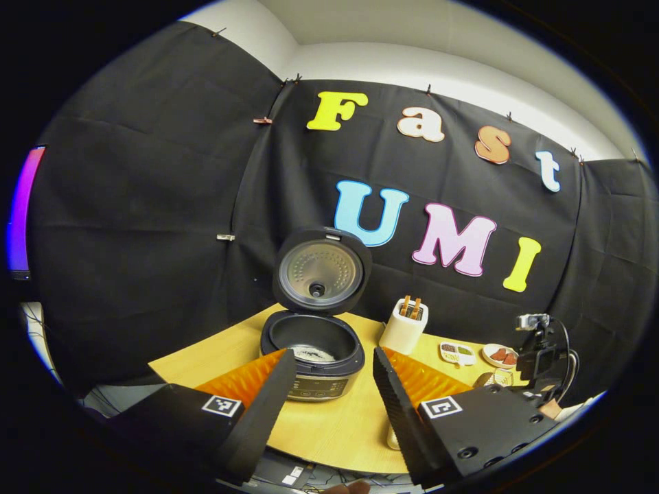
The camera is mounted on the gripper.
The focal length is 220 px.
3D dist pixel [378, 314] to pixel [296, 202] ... 75.0 centimeters
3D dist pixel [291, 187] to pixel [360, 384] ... 99.2 centimeters
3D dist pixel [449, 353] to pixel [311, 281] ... 62.5 centimeters
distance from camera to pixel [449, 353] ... 65.4 centimeters
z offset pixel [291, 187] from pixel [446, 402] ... 99.6 centimeters
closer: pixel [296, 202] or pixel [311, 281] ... Pixel [311, 281]
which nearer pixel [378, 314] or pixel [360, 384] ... Pixel [360, 384]
